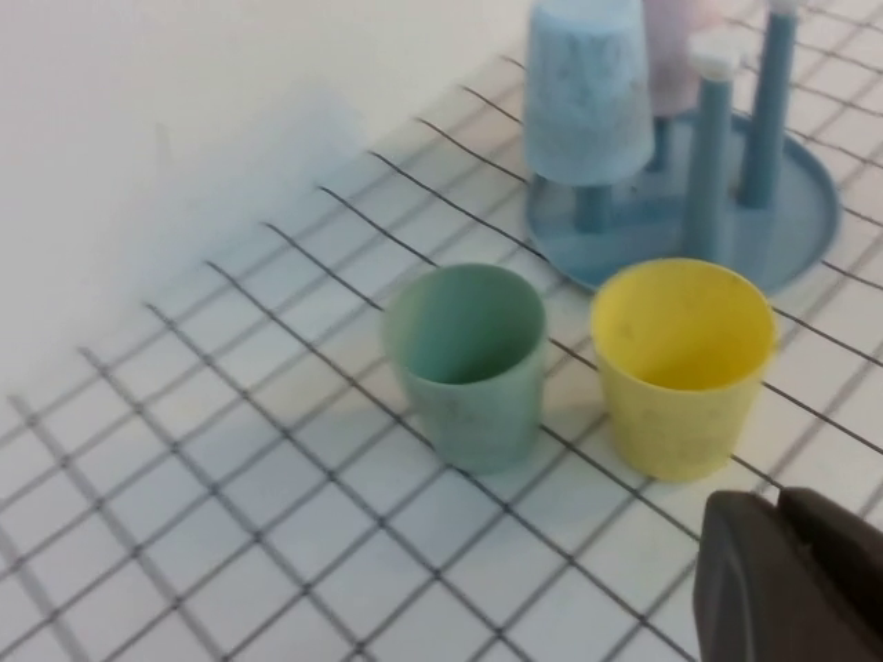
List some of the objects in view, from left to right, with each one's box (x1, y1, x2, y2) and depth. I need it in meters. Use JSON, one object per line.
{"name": "green cup", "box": [382, 265, 546, 473], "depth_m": 0.434}
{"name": "light blue cup", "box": [524, 0, 654, 188], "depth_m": 0.462}
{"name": "yellow cup", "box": [591, 258, 777, 481], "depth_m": 0.410}
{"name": "pink cup", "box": [644, 0, 722, 117], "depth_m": 0.493}

